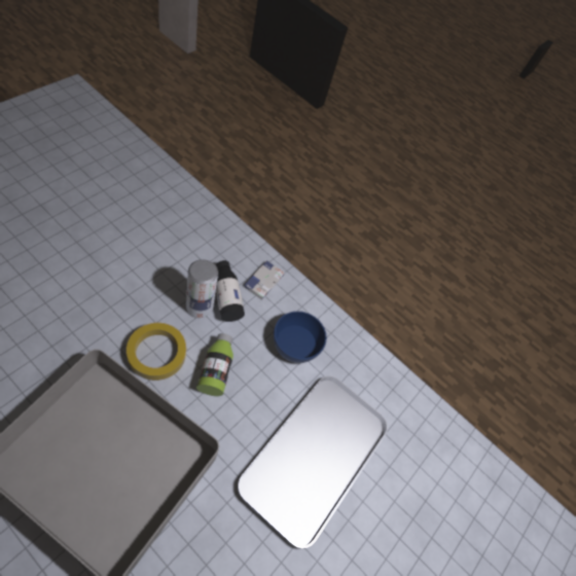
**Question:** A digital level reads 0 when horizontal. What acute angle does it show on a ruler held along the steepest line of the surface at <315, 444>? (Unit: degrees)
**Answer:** 0

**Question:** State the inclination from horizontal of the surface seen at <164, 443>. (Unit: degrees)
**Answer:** 0

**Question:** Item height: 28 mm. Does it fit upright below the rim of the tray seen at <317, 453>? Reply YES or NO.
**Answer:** NO

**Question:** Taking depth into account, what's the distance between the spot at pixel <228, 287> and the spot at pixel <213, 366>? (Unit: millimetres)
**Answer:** 170

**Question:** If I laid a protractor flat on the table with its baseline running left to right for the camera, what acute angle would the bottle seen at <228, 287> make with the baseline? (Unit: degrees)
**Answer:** 76

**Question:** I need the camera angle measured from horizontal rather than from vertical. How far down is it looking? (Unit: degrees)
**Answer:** 56

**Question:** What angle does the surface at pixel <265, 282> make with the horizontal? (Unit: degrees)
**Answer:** 1

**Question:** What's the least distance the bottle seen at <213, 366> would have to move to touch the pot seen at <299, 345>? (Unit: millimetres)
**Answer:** 78

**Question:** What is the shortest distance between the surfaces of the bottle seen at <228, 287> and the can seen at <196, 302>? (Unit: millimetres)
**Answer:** 8

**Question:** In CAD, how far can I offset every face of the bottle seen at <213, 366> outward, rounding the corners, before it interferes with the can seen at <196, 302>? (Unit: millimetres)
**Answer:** 55

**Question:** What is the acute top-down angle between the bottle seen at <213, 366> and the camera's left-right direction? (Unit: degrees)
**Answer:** 80

